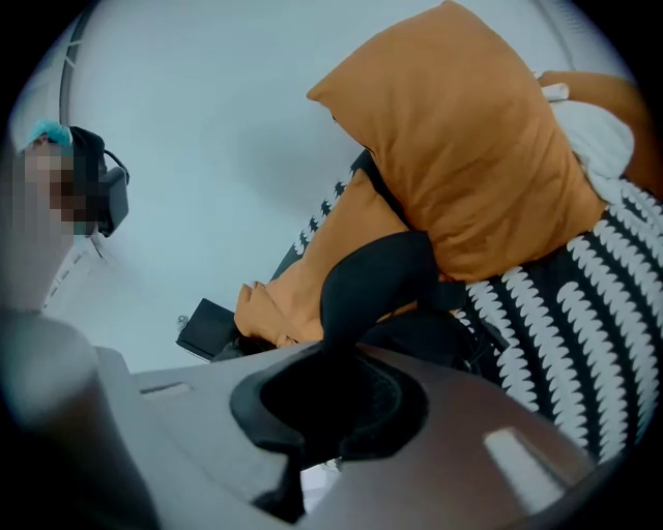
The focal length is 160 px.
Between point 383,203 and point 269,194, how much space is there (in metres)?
0.356

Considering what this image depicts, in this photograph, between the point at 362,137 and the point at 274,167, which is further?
the point at 274,167

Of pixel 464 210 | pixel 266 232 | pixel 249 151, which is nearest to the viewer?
pixel 464 210

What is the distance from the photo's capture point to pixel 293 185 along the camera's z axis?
1.426ft

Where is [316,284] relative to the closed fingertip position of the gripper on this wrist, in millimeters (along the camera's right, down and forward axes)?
(-33, -2, 271)

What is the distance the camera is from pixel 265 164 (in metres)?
0.395

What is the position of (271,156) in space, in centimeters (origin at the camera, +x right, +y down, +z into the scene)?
(-17.3, -30.4, 38.0)

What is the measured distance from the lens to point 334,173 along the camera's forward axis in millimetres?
399

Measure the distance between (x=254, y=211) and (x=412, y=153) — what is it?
500 mm

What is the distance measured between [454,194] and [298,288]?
1.324 feet

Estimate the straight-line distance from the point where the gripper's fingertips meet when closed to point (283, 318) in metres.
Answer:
0.579

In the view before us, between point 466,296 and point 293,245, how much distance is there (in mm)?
527

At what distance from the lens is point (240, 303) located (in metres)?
0.738

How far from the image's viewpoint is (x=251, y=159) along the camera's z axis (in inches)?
15.24

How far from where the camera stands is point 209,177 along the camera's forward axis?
423mm

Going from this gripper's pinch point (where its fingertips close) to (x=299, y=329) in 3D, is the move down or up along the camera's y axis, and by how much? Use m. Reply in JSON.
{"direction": "down", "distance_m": 0.186}

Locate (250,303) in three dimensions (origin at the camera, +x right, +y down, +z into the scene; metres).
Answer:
(-0.393, 0.193, 0.684)

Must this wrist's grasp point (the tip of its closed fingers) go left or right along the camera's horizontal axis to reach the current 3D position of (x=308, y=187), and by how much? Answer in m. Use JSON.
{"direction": "left", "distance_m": 0.066}

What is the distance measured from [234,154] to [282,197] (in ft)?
0.672

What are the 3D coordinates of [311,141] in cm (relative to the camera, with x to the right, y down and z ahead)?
(-5.6, -31.9, 34.7)

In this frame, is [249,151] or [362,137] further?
[249,151]

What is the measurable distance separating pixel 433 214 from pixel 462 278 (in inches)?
5.49

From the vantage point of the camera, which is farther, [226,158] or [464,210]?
[226,158]

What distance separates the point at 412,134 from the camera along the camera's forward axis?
0.190 metres

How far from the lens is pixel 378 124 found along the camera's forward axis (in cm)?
21.1

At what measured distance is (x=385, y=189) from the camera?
0.320m

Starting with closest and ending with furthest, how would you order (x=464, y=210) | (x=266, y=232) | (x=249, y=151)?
(x=464, y=210) → (x=249, y=151) → (x=266, y=232)
